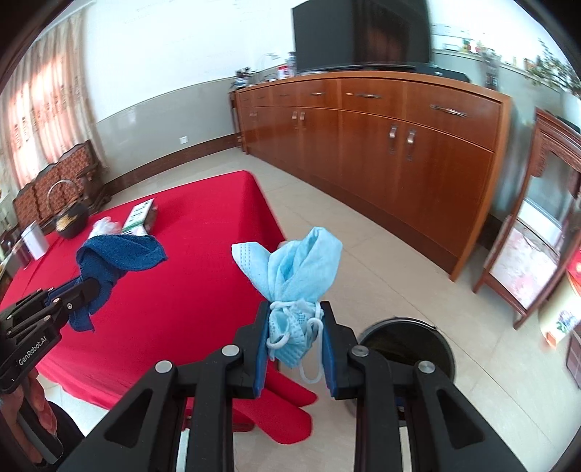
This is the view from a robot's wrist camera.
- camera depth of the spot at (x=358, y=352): 2.9 inches.
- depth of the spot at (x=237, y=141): 102.6 inches.
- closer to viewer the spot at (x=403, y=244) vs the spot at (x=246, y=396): The spot at (x=246, y=396).
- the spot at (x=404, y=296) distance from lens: 29.9 inches.
